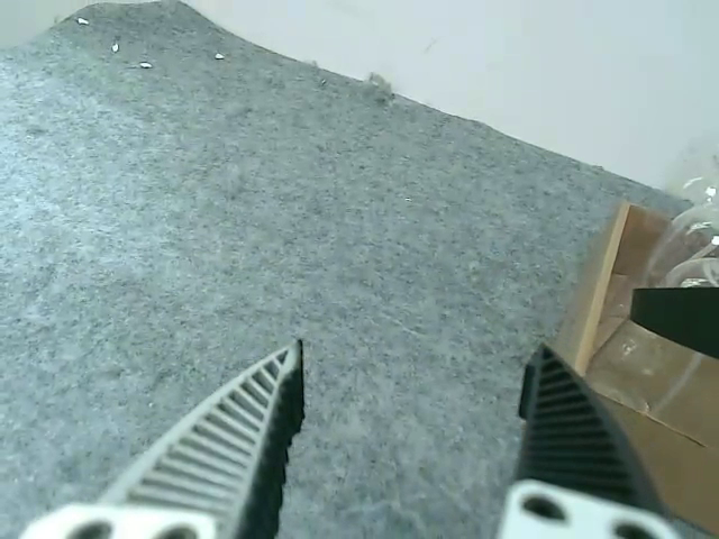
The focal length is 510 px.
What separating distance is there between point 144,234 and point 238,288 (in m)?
0.08

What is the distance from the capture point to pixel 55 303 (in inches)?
11.48

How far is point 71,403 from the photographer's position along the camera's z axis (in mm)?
255

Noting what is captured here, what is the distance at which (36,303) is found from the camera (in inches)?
11.41

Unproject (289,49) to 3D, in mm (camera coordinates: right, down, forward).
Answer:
(-79, -257, 581)

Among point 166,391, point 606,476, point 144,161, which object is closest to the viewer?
point 606,476

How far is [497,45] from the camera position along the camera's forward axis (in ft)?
1.58

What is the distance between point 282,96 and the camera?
477 mm

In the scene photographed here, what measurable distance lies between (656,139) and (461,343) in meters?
0.31

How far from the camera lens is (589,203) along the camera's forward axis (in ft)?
1.44

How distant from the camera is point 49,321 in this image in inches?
11.15

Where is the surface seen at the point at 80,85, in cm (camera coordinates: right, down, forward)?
(-24.2, -16.4, 44.2)

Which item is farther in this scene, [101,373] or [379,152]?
[379,152]

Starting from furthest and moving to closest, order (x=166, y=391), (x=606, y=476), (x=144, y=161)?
(x=144, y=161) → (x=166, y=391) → (x=606, y=476)

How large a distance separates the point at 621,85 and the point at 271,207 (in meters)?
0.34

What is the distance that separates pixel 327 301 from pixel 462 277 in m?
0.10

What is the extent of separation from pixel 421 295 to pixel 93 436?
0.684ft

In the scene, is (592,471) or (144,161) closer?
(592,471)

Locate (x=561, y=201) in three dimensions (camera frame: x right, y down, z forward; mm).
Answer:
(175, -63, 439)

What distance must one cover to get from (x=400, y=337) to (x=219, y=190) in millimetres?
175

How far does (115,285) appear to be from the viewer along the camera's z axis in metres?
0.31

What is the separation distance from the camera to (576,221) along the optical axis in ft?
1.38

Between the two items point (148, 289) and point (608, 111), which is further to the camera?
point (608, 111)
